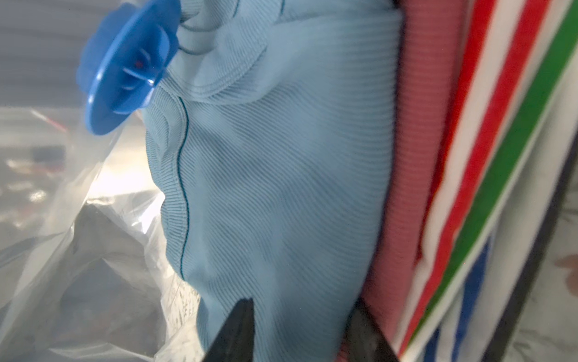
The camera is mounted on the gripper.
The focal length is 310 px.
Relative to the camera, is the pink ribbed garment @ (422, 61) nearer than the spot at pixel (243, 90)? yes
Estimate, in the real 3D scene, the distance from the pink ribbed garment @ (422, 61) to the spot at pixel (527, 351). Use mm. 83
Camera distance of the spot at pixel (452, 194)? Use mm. 77
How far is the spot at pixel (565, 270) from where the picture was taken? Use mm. 80
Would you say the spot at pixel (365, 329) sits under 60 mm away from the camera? no
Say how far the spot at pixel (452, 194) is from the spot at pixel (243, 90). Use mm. 74
